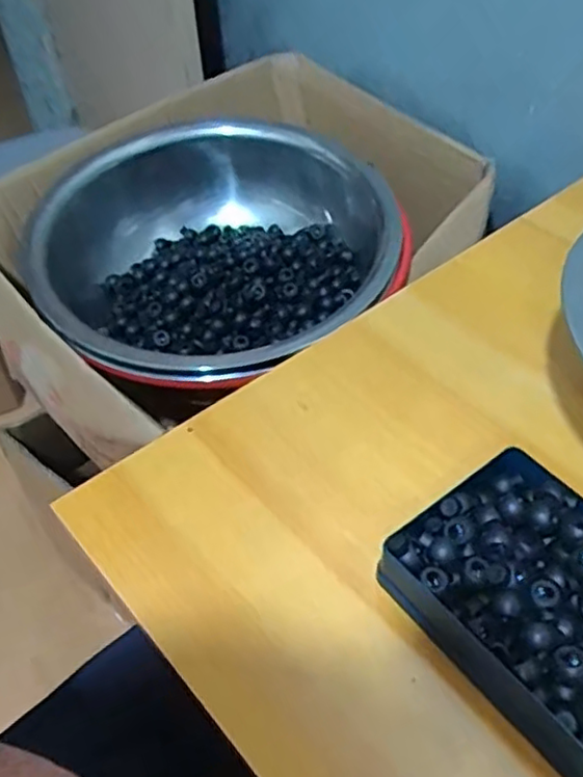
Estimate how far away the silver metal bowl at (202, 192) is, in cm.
64.6
